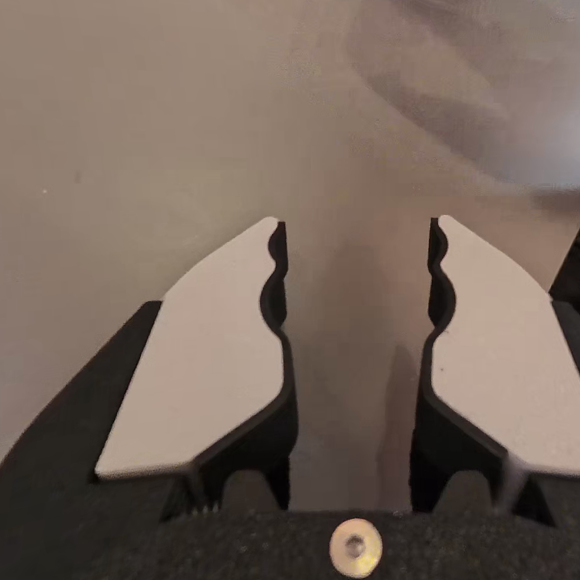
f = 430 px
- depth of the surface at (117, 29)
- Around 216 millimetres
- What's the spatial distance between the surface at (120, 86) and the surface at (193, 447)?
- Around 192 millimetres
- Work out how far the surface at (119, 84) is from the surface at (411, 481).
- Around 216 millimetres
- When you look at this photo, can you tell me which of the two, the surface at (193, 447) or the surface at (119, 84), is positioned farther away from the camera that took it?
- The surface at (119, 84)
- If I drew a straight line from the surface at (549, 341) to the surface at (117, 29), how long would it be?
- Around 238 millimetres
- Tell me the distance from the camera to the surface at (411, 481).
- Around 168 millimetres
